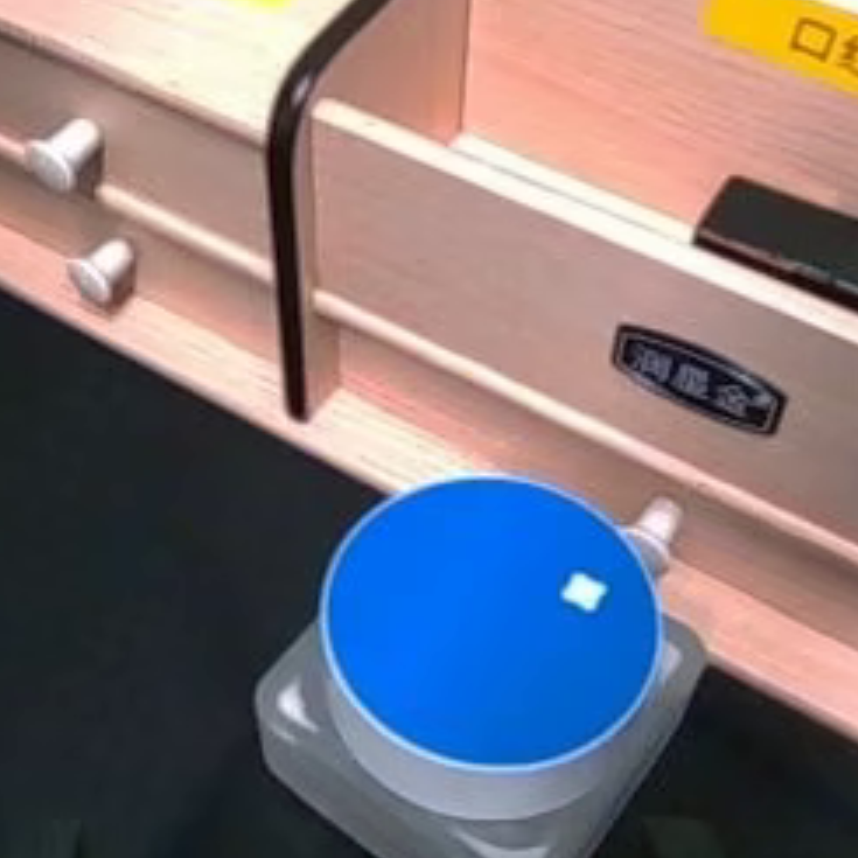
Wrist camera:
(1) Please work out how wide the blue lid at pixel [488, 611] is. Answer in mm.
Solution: 52 millimeters
